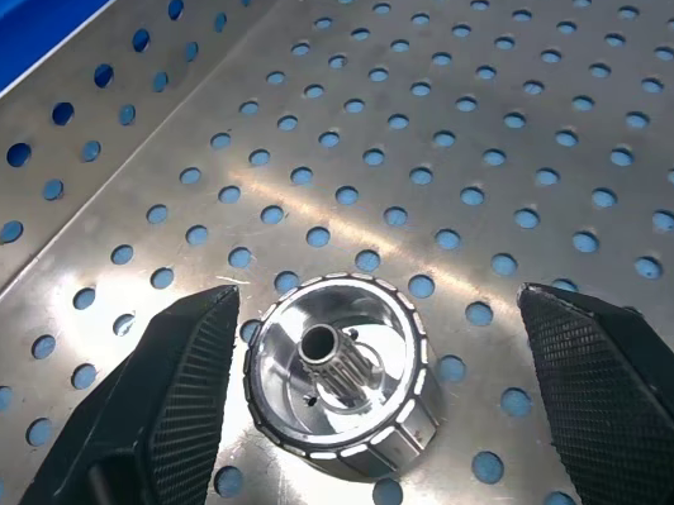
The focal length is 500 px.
**Question:** In this picture, how far from the camera is the roller at (338, 379) (cm)?
**Answer:** 10.0

**Question:** In this picture, how far from the camera is the surface at (607, 472) (cm)?
**Answer:** 7.3

**Question:** In this picture, how far from the camera is the surface at (468, 448) (cm)?
**Answer:** 11.1

**Question:** In this picture, how far from the camera is the surface at (354, 115) (cm)?
**Answer:** 16.1

**Question:** In this picture, how far from the camera is the surface at (95, 147) (cm)?
**Answer:** 14.6

**Question:** In this picture, how far from the camera is the surface at (475, 290) (cm)?
**Answer:** 13.0

**Question:** Find which of the surface at (513, 100) and the surface at (52, 71) lies farther from the camera.
**Answer:** surface at (513, 100)

